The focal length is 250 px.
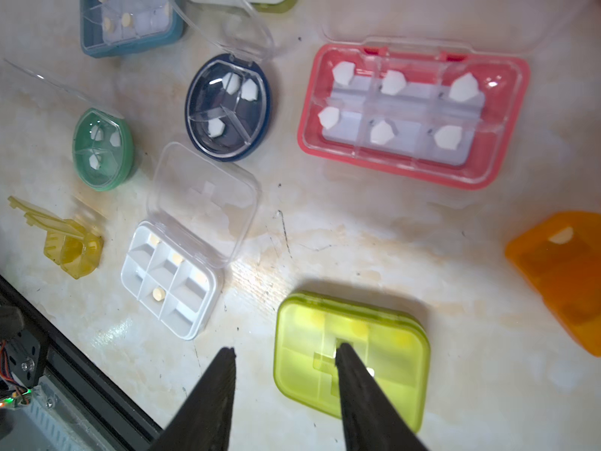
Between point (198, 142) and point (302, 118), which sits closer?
point (302, 118)

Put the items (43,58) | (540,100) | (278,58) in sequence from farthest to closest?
(43,58), (278,58), (540,100)

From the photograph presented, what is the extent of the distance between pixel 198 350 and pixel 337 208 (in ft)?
0.573

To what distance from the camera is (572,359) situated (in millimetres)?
154

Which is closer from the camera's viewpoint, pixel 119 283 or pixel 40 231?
pixel 119 283

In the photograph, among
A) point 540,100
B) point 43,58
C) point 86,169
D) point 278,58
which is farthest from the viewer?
point 43,58

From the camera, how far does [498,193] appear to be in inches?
6.20

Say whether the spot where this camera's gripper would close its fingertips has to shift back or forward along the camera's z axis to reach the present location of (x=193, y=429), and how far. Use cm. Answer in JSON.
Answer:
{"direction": "back", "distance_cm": 3.6}

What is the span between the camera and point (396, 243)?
0.576ft

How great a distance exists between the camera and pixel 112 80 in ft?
0.785

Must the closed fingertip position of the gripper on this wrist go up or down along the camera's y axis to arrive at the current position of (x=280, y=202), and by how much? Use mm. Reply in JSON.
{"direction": "up", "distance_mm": 66}

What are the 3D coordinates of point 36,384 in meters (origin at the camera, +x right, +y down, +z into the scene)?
(-0.331, 0.186, 0.301)

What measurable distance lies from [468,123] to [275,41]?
144 millimetres

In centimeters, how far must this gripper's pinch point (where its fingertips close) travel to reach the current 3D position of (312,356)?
8.9

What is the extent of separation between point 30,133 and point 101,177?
0.487 feet

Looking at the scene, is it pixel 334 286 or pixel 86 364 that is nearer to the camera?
pixel 334 286

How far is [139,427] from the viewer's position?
0.842ft

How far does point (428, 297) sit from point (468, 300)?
2.2 cm

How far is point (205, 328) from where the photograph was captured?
225 millimetres

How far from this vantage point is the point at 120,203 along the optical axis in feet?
0.809

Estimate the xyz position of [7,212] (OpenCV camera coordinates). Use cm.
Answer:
(-38.5, -1.6, 30.8)

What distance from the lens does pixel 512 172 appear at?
15.5 centimetres

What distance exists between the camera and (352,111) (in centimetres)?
17.1

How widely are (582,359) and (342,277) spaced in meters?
0.137

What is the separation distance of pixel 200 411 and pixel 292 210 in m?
0.143

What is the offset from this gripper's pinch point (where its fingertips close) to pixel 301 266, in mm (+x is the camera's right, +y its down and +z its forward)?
(5, -19, 100)

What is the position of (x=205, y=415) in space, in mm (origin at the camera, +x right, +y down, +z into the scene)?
(-25, 46, 65)
